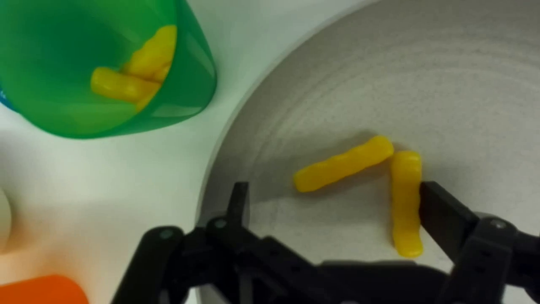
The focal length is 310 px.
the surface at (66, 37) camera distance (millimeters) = 146
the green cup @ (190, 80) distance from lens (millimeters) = 128
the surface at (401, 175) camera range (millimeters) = 159
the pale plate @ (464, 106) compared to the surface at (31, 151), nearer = pale plate @ (464, 106)
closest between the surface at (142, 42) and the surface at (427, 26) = surface at (427, 26)
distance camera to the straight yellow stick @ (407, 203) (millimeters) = 159
